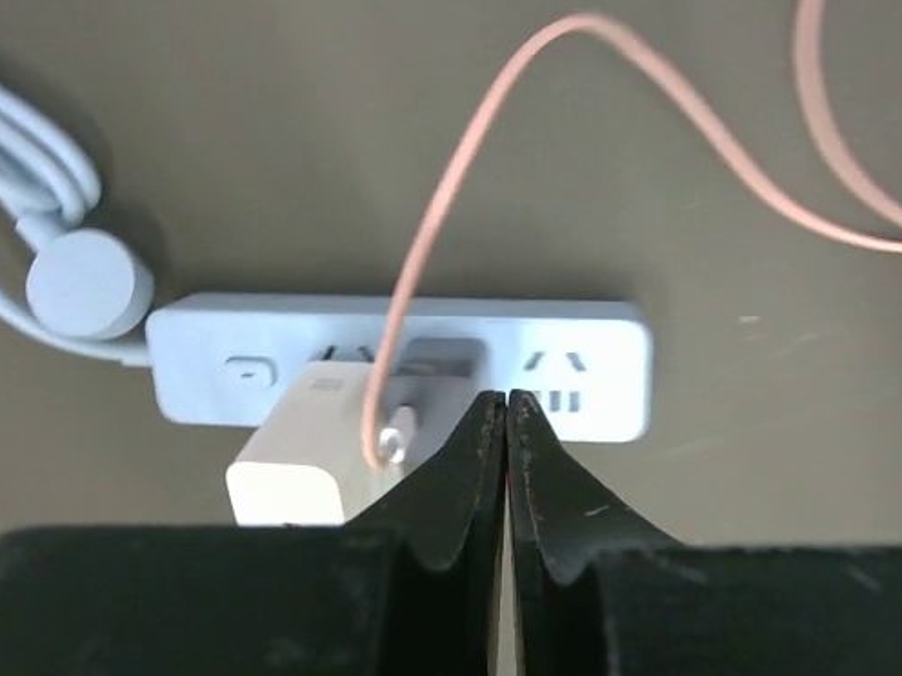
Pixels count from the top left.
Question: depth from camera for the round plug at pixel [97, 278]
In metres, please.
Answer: About 0.238 metres

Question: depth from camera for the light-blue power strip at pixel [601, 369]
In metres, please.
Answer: About 0.231 metres

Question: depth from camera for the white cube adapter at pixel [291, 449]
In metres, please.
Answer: About 0.192 metres

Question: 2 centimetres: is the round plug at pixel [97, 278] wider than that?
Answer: Yes

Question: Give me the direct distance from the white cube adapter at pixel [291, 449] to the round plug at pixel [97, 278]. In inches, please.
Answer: About 4.1 inches

